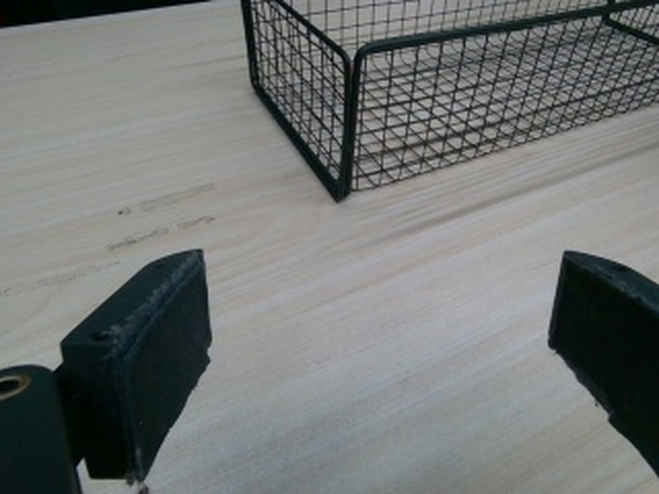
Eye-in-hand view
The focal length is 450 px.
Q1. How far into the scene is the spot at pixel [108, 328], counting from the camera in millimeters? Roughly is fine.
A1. Approximately 67 millimeters.

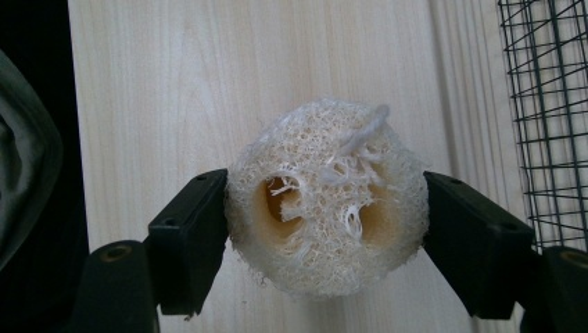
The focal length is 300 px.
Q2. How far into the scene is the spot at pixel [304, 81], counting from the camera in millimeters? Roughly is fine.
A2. Approximately 171 millimeters.

